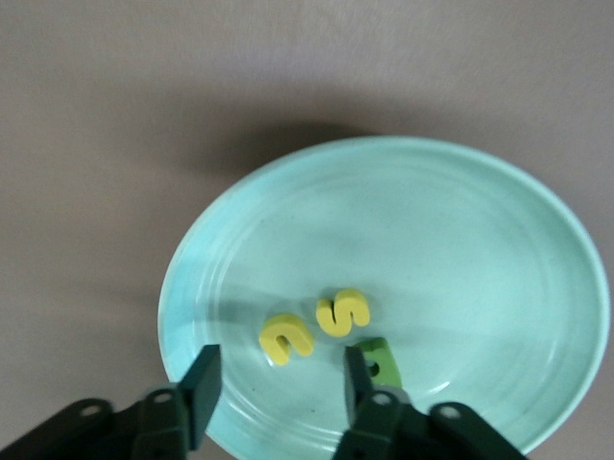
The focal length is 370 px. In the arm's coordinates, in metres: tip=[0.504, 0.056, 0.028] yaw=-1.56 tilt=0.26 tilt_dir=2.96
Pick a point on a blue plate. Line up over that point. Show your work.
Blue plate: pixel (476, 270)
Where the gripper would land: (289, 335)
Gap right in the picture: about 0.088 m
Gap up in the picture: about 0.034 m
Picture right, in the arm's axes = (cos(yaw), sin(yaw)) = (cos(-1.56), sin(-1.56)) = (0.011, -1.000)
Picture up, in the arm's axes = (-sin(yaw), cos(yaw)) = (1.000, 0.011)
Move = gap right * picture right + gap up * picture up = 0.088 * (0.011, -1.000) + 0.034 * (1.000, 0.011) = (0.035, -0.088) m
New position = tip + move = (0.504, 0.056) + (0.035, -0.088) = (0.539, -0.032) m
Length of the move = sqrt(0.035^2 + (-0.088)^2) = 0.095 m
Lined up before moving (within 0.02 m)? 0.095 >= 0.02, so no
